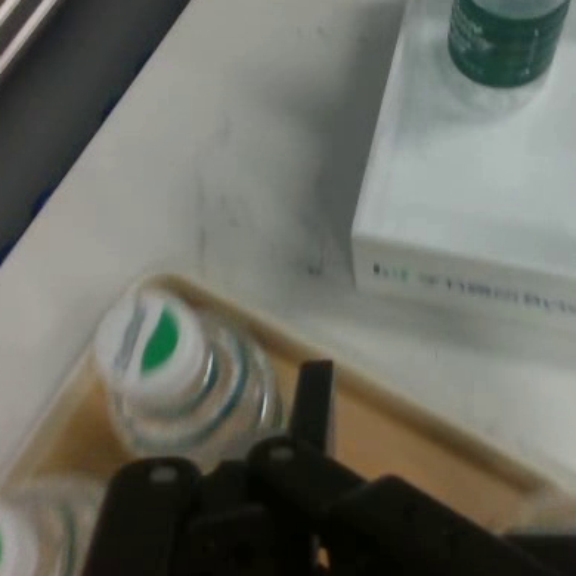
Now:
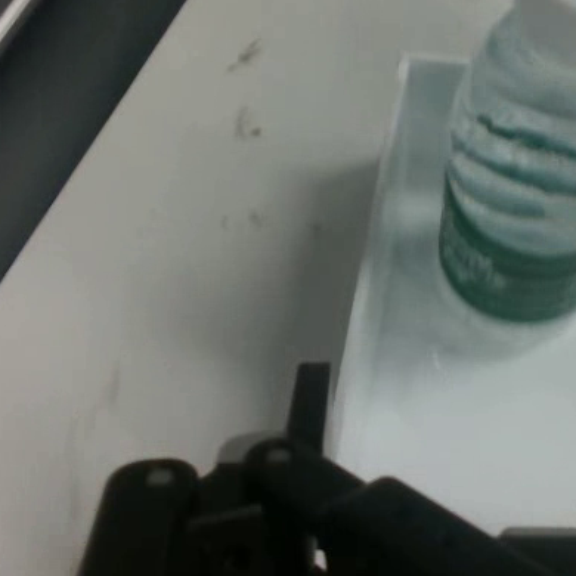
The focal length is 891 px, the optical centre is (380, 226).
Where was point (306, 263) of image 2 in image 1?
[355, 59]
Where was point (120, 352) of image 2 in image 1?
[228, 108]
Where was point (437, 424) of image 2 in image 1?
[441, 159]
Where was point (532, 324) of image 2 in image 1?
[507, 89]
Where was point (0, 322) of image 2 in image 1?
[146, 87]
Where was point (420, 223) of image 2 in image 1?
[434, 37]
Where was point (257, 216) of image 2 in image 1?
[321, 28]
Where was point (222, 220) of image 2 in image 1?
[297, 30]
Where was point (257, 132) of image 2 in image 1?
out of view
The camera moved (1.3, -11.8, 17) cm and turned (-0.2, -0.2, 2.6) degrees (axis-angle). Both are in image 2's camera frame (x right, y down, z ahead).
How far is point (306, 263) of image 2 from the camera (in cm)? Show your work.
In image 1: (355, 59)
Lens distortion: small
Corrected for the turn = (355, 59) rotated by (0.2, 0.2, -2.6) degrees = (350, 57)
Disparity in y = 57 - 263 = -206 px
Pixels from centre = 57 - 226 = -169 px
Depth = (focal length * move down - pixels from centre * move ahead) / disparity = (891 * (-11.8) - (-169) * 17) / (-206) = (-10513.8 - (-2873)) / (-206) = -7640.8 / (-206) = 37.1 cm
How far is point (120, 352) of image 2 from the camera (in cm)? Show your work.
In image 1: (228, 108)
Lens distortion: small
Corrected for the turn = (228, 108) rotated by (0.2, 0.2, -2.6) degrees = (226, 112)
Disparity in y = 112 - 352 = -240 px
Pixels from centre = 112 - 226 = -114 px
Depth = (focal length * move down - pixels from centre * move ahead) / disparity = (891 * (-11.8) - (-114) * 17) / (-240) = (-10513.8 - (-1938)) / (-240) = -8575.8 / (-240) = 35.7 cm
